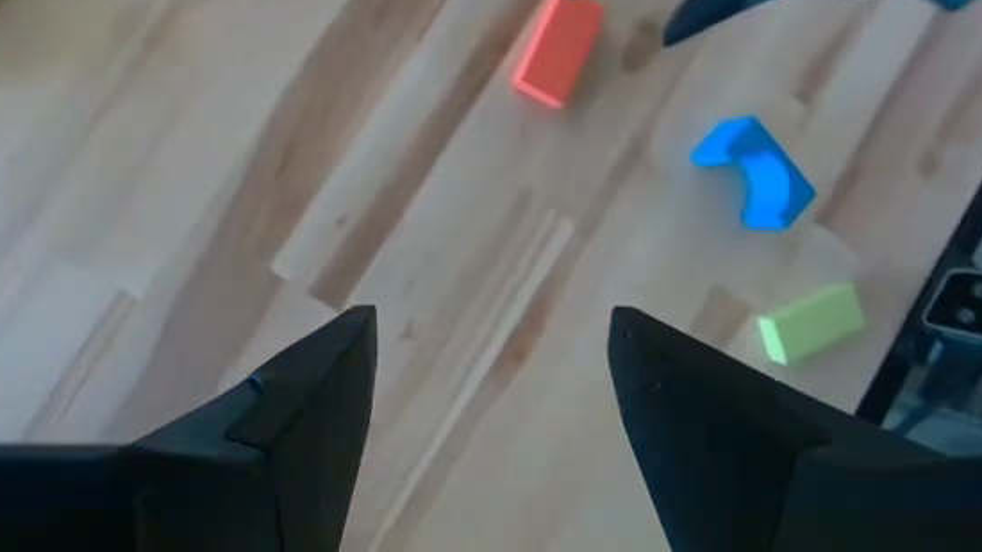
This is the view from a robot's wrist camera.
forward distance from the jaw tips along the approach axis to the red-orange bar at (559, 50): 0.231 meters
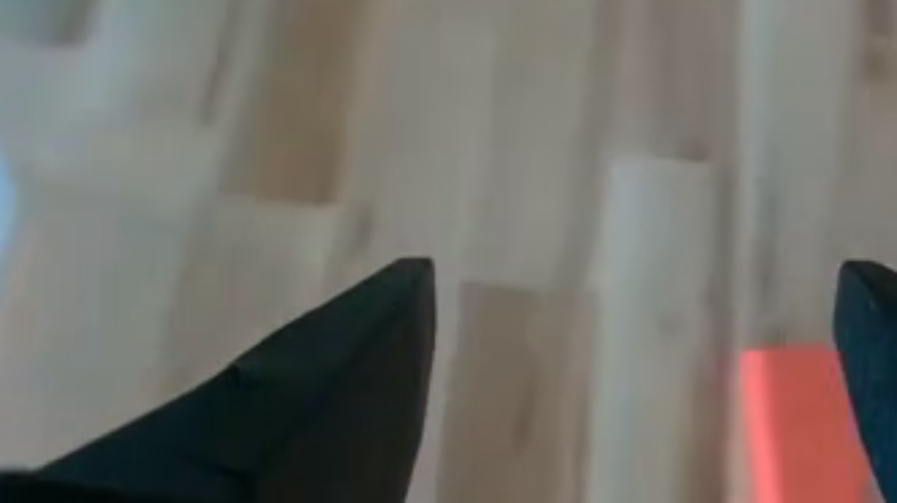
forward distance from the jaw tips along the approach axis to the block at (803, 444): 0.117 meters
